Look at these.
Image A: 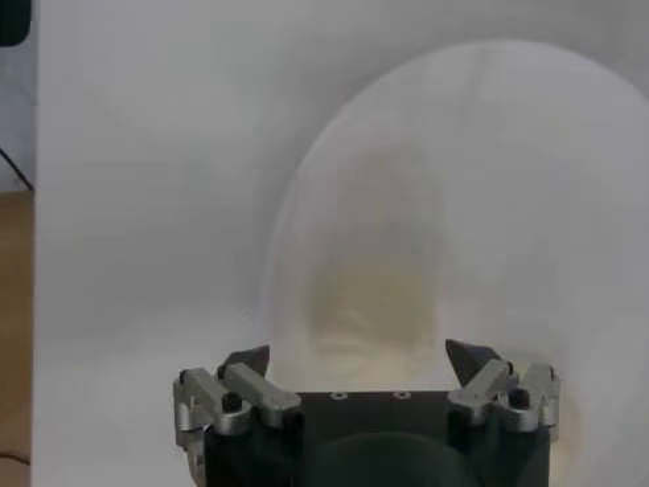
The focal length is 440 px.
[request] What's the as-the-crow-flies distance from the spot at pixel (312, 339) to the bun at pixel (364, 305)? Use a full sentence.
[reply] The actual distance between the spot at pixel (312, 339) and the bun at pixel (364, 305) is close to 3.9 centimetres.
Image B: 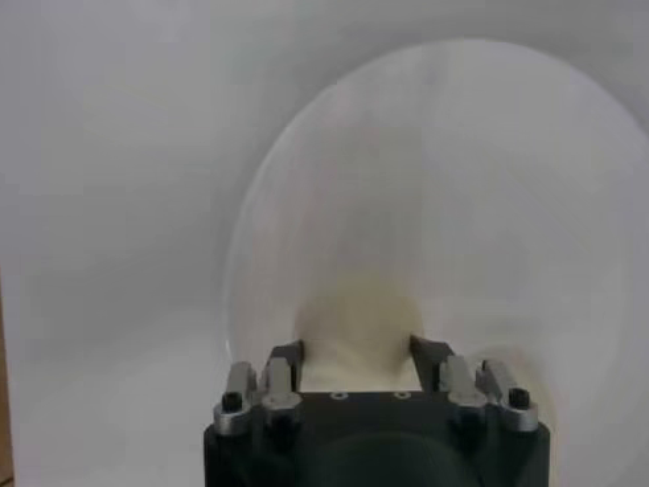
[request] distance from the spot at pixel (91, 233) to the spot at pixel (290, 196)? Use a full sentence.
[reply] Measured in 3D, the distance from the spot at pixel (91, 233) to the spot at pixel (290, 196) is 11.8 centimetres.
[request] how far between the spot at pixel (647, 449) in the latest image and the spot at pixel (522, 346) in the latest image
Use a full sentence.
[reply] distance from the spot at pixel (647, 449) in the latest image to the spot at pixel (522, 346) in the latest image is roughly 14.0 centimetres
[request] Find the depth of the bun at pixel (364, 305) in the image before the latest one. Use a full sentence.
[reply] From where the picture was taken, the bun at pixel (364, 305) in the image before the latest one is about 27.4 centimetres away.
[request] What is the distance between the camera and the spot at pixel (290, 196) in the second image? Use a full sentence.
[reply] From the look of it, the spot at pixel (290, 196) in the second image is 26.5 centimetres from the camera.
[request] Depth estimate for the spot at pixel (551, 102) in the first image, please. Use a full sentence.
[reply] From the lens, the spot at pixel (551, 102) in the first image is about 27.8 centimetres away.
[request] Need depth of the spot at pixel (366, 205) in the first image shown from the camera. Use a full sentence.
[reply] Looking through the camera, the spot at pixel (366, 205) in the first image shown is about 27.0 centimetres away.
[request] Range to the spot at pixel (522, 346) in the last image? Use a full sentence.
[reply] From where the picture was taken, the spot at pixel (522, 346) in the last image is about 29.7 centimetres away.
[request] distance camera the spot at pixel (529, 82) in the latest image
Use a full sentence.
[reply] The camera is separated from the spot at pixel (529, 82) in the latest image by 27.4 centimetres.
